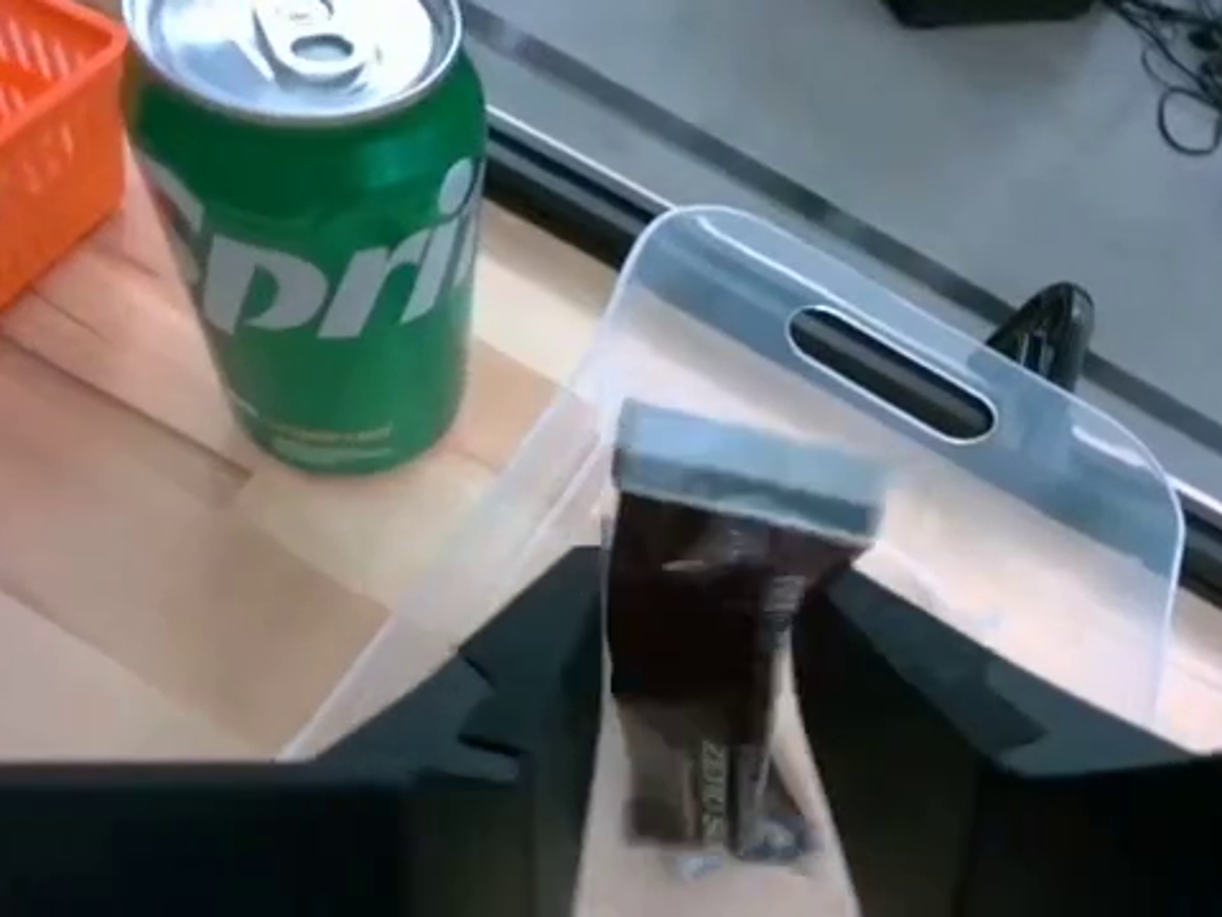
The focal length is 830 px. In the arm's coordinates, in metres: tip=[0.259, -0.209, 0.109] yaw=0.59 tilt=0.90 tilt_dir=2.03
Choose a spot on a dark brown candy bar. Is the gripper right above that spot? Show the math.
Dark brown candy bar: pixel (706, 640)
Going straight down, the gripper lands at: (719, 597)
Offset right in the picture: about -0.003 m
Offset up in the picture: about -0.008 m
Picture right, in the arm's axes = (cos(yaw), sin(yaw)) = (cos(0.59), sin(0.59)) = (0.831, 0.556)
Picture up, in the arm's axes = (-sin(yaw), cos(yaw)) = (-0.556, 0.831)
Move = offset right * picture right + offset up * picture up = -0.003 * (0.831, 0.556) + (-0.008) * (-0.556, 0.831) = (0.002, -0.008) m
Goal = tip + move = (0.259, -0.209) + (0.002, -0.008) = (0.261, -0.217) m
Distance to move = sqrt(0.002^2 + (-0.008)^2) = 0.008 m
Lined up (within 0.02 m)? 0.008 < 0.02, so yes
